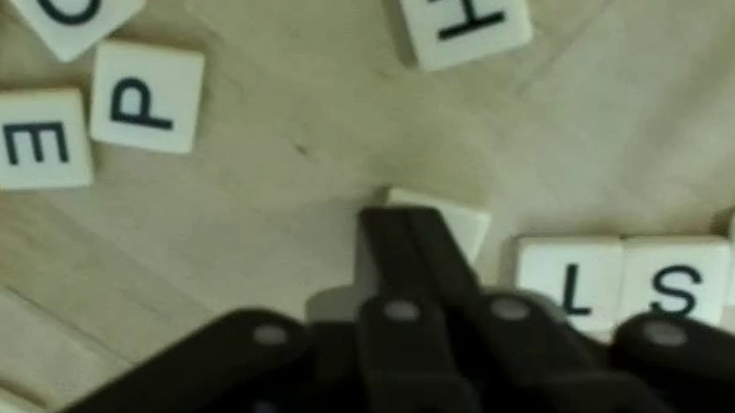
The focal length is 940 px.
Estimate the distance from the camera to point (719, 374).
[A] 8 centimeters
[B] 12 centimeters
B
Work out how far point (314, 117) is from the camera's viewpoint.
[A] 17 centimeters
[B] 10 centimeters
A
I need to know which is nearer the camera, point (72, 388) or point (396, 287).
[A] point (72, 388)
[B] point (396, 287)
B
